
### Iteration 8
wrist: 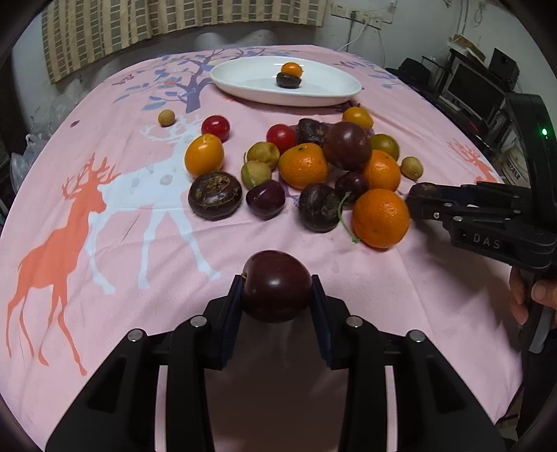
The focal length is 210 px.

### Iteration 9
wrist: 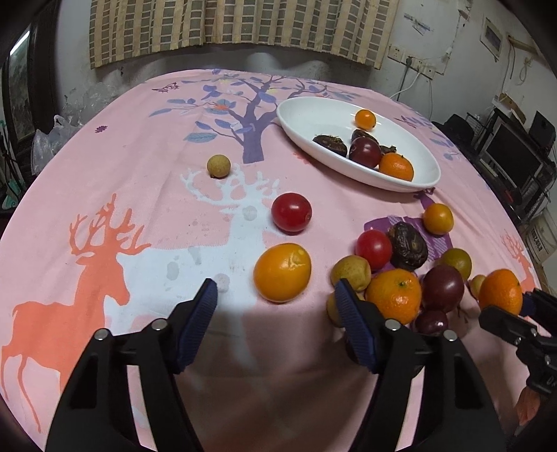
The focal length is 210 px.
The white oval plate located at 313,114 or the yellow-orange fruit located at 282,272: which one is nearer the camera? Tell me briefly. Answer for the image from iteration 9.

Pretty sure it's the yellow-orange fruit.

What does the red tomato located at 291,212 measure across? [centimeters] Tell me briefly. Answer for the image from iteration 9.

3.1 cm

